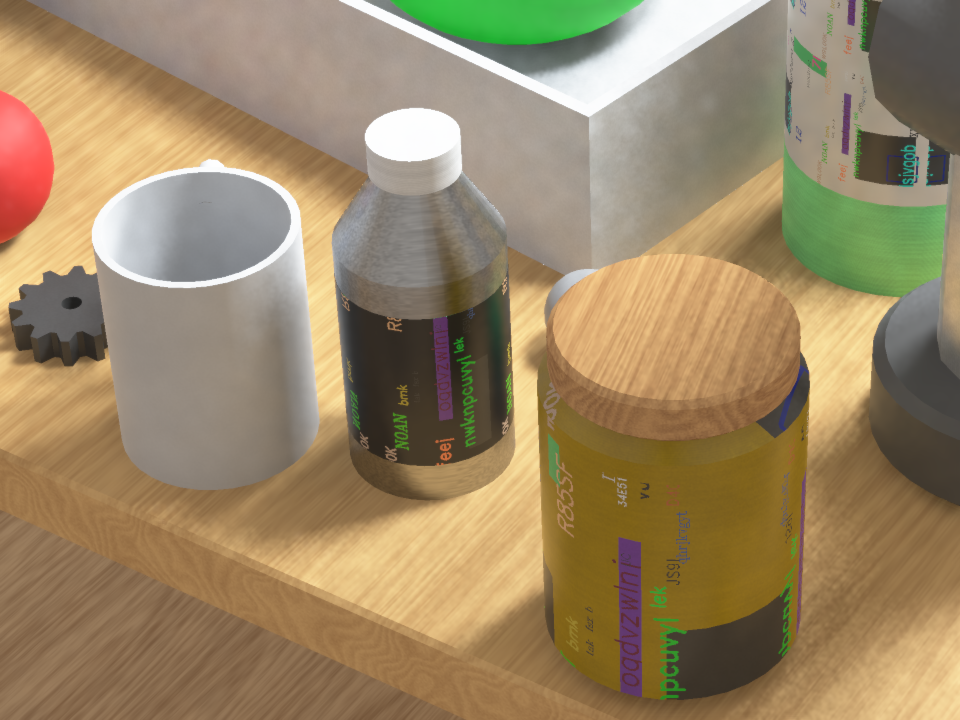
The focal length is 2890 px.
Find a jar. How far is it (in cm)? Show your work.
Pixel: (673, 475)
Edge pixels: (673, 254), (673, 699)
Size in the image = 699 − 254 = 445 px
Actual size ≈ 13.5 cm
Depth = focal length × actual size / size in the image = 2890 × 13.5 / 445 = 87.7 cm
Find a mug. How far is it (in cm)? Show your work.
Pixel: (210, 341)
Edge pixels: (187, 168), (235, 487)
Size in the image = √((235 − 187)² + (487 − 168)²) = 323 px
Actual size ≈ 10.9 cm
Depth = focal length × actual size / size in the image = 2890 × 10.9 / 323 = 97.5 cm
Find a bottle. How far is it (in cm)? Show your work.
Pixel: (424, 316)
Edge pixels: (412, 109), (433, 499)
Size in the image = √((433 − 412)² + (499 − 109)²) = 391 px
Actual size ≈ 13.4 cm
Depth = focal length × actual size / size in the image = 2890 × 13.4 / 391 = 99.0 cm
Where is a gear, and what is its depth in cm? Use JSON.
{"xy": [60, 318], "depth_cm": 103.4}
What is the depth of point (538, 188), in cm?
104.8
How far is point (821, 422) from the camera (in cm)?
98.9
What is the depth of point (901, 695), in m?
0.884
